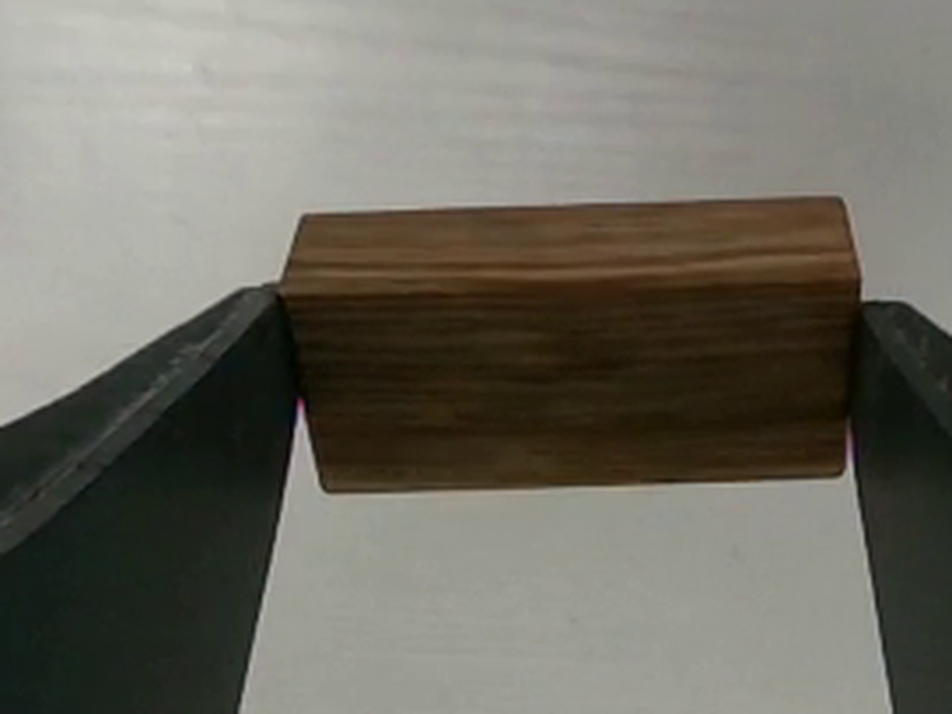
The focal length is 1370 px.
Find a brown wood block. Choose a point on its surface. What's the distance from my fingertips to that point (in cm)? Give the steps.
Where the fingertips would meet: at (576, 325), depth ~ 14.9 cm
Brown wood block: at (558, 341), depth ~ 14.1 cm
Forward = object depth - fingertip depth = 14.1 - 14.9 = -0.8 cm
Right of the fingertips ~ -0.2 cm
Down from the fingertips ~ 0.1 cm
Straight-line distance = sqrt(forward**2 + right**2 + down**2) = sqrt((-0.8)**2 + (-0.2)**2 + 0.1**2) = 0.8 cm
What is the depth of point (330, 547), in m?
0.29
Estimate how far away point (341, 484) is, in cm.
15.0
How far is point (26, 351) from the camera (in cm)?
26.5
